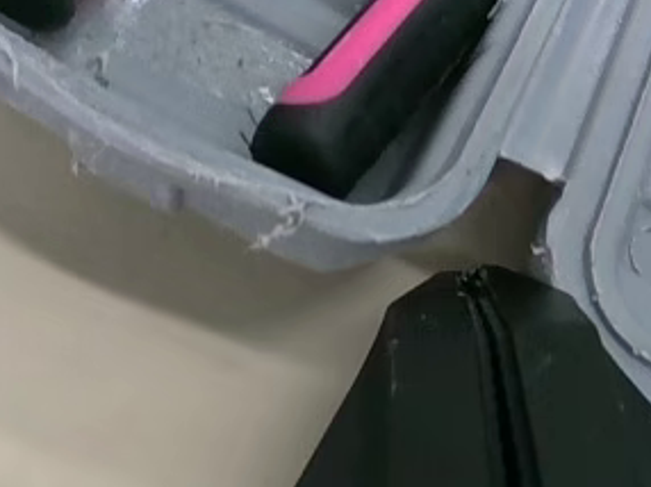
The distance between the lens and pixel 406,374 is 0.073 m.
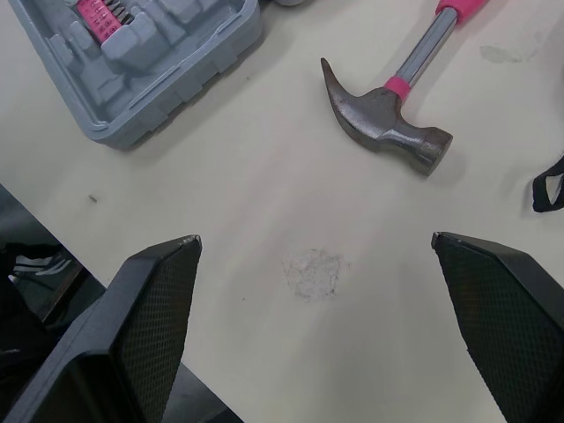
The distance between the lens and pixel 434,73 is 0.165 m.
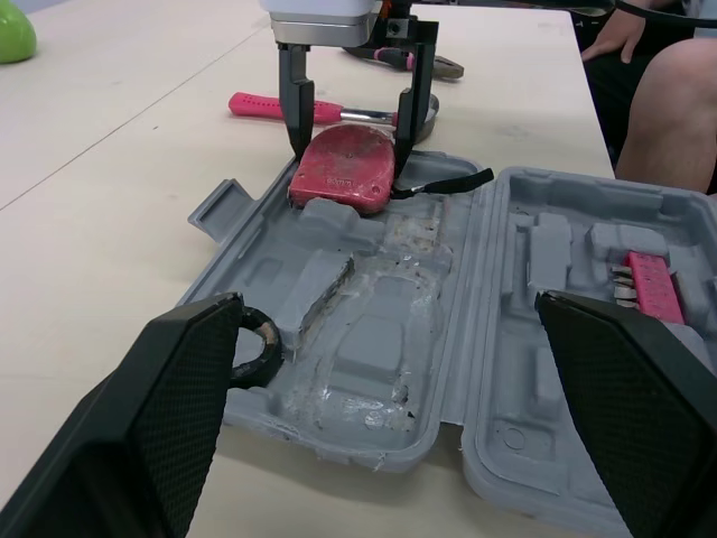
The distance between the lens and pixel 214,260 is 0.210 m.
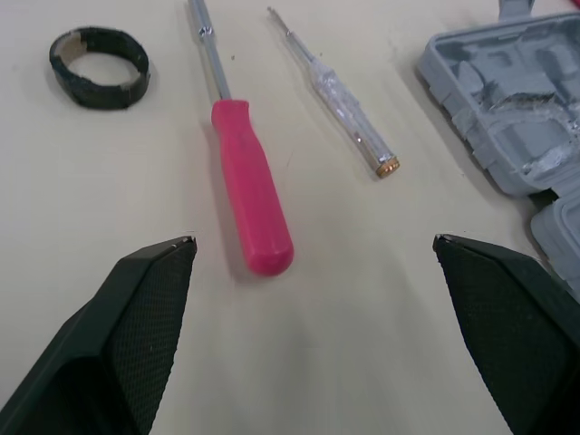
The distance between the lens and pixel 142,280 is 0.068 m.
